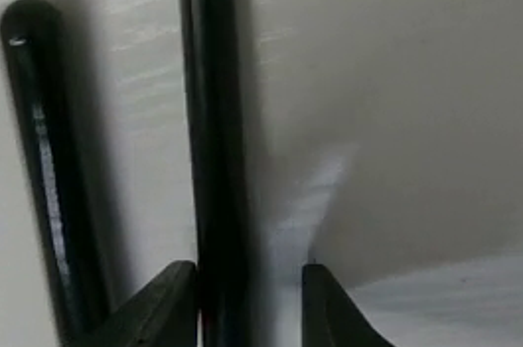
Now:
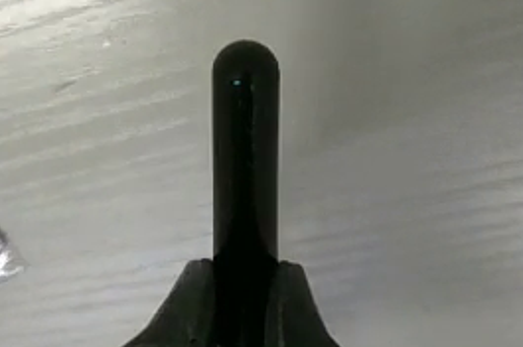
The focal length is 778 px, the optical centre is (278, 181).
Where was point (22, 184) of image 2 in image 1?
out of view
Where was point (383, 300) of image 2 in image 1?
[406, 265]
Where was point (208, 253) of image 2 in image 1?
[180, 205]
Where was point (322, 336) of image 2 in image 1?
on the gripper
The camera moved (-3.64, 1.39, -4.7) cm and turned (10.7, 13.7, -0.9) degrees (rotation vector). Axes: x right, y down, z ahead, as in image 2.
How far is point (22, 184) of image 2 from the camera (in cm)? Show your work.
In image 1: out of view, so can't triangulate
Estimated depth ≈ 17.5 cm
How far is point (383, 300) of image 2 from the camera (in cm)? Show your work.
In image 1: (406, 265)
Lens distortion: small
With the camera's turn undone = (406, 265) rotated by (-10.7, -13.7, 0.9) degrees = (217, 416)
Shift in x = 217 - 383 = -166 px
Pixels from centre = 217 - 278 = -61 px
Depth = (focal length * move right - pixels from centre * move ahead) / shift = (778 * (-3.64) - (-61) * (-4.7)) / (-166) = (-2831.92 - 286.7) / (-166) = -3118.62 / (-166) = 18.8 cm
